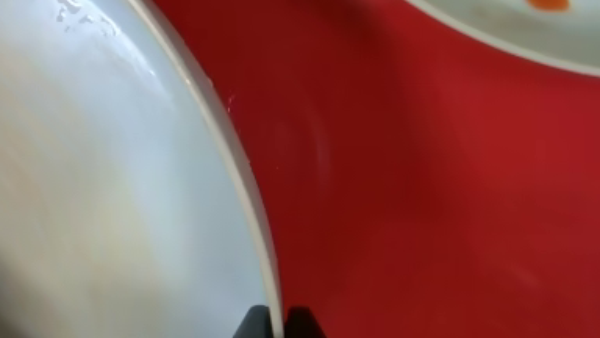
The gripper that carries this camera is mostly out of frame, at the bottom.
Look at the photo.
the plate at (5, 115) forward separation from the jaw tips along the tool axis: 3.2 cm
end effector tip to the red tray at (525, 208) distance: 6.5 cm
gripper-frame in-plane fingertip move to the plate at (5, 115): left: 6.1 cm / up: 3.0 cm
